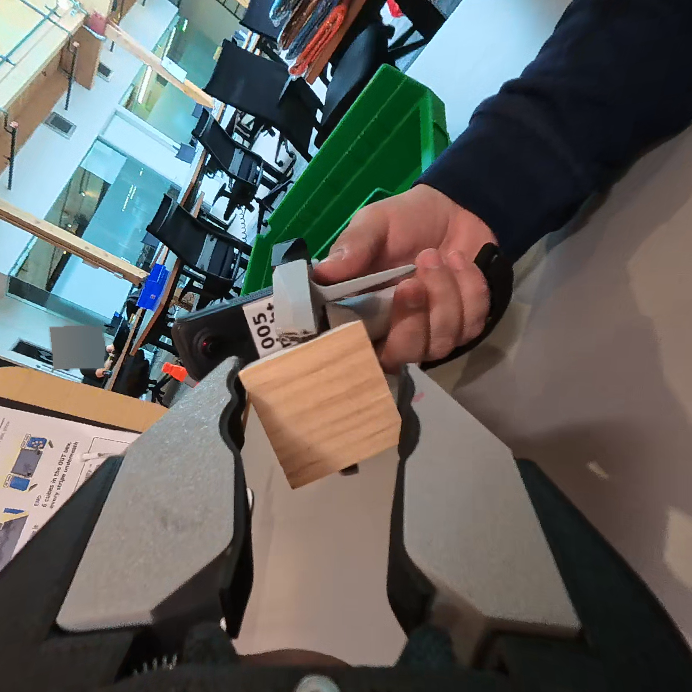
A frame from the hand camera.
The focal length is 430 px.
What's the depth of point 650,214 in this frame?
27.8 cm

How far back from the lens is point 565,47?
28.5 cm

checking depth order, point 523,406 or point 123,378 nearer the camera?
point 523,406

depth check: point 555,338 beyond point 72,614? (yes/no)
yes

